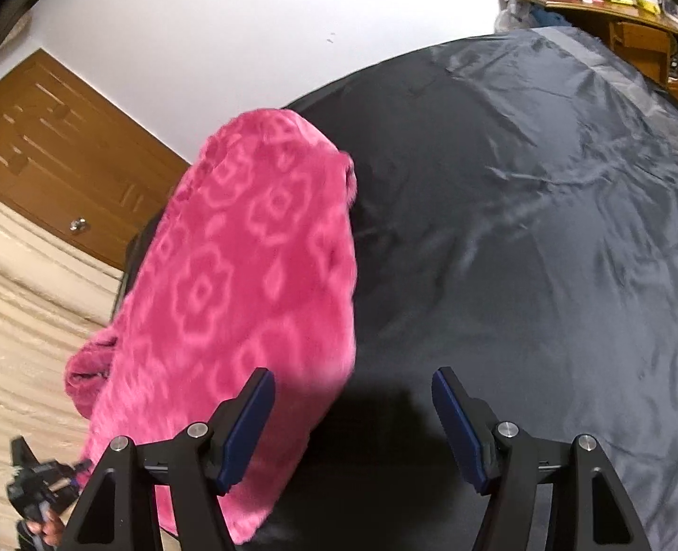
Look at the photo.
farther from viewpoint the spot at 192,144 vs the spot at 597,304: The spot at 192,144
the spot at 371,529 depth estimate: 13.7 centimeters
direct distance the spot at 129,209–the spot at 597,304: 180.9 centimeters
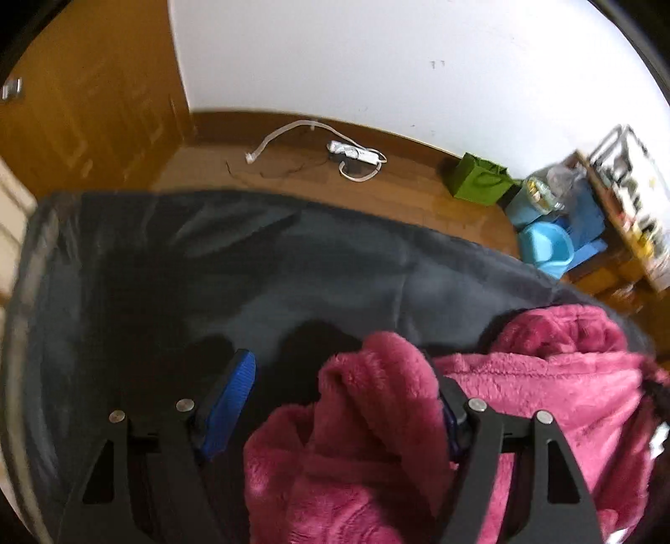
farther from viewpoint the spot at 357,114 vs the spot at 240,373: The spot at 357,114
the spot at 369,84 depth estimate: 86.6 centimeters
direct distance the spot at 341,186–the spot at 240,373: 110.2 centimeters
